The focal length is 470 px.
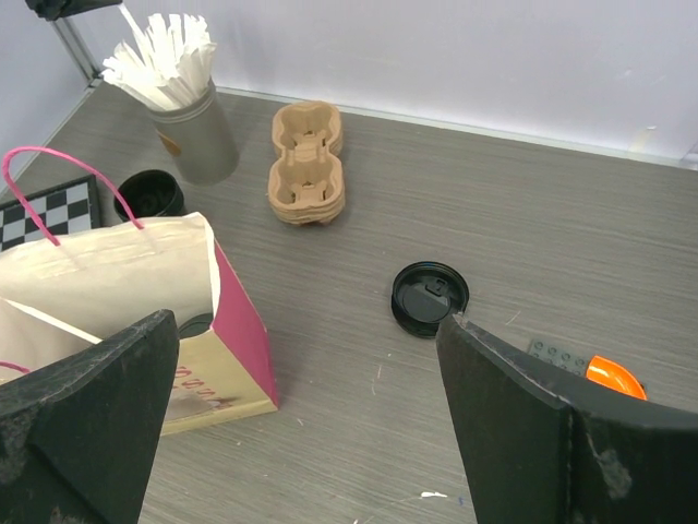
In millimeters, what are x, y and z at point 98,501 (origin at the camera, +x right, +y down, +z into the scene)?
(-52, 49, 92)

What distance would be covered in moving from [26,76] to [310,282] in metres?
0.71

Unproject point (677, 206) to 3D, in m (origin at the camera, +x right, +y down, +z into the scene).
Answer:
(0.465, -0.078, 0.698)

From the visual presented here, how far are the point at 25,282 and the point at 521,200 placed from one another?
64.1 cm

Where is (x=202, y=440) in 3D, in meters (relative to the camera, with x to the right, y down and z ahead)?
(-0.177, 0.215, 0.554)

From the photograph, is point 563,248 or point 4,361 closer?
point 4,361

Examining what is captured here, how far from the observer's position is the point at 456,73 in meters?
0.76

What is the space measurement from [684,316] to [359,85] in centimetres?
59.1

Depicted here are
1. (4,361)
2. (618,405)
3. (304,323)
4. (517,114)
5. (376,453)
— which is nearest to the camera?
(618,405)

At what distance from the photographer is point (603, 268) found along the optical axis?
0.65 meters

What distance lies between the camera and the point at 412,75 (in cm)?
78.4

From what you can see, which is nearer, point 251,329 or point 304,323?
point 251,329

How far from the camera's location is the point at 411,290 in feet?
1.99

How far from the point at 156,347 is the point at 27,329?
1.297 ft

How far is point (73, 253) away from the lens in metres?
0.40

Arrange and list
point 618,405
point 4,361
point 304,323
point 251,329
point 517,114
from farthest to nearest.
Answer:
point 517,114, point 304,323, point 251,329, point 4,361, point 618,405

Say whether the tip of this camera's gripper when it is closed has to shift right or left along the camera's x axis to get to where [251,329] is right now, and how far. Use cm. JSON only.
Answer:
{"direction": "left", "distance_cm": 8.7}

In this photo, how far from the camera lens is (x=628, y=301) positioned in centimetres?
62.2

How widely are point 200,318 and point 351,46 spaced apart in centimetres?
51.8

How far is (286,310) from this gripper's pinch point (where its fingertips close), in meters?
0.50

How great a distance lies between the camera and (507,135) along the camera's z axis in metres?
0.79

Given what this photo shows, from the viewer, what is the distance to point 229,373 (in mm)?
417

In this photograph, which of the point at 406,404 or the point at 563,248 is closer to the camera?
the point at 406,404

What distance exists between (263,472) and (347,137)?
1.779ft

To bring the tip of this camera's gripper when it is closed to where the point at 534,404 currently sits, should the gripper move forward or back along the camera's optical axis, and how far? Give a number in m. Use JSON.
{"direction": "back", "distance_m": 0.061}

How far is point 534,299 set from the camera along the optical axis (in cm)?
63.1

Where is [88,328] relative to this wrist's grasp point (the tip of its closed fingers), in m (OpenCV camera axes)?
(-0.269, 0.052, 0.342)
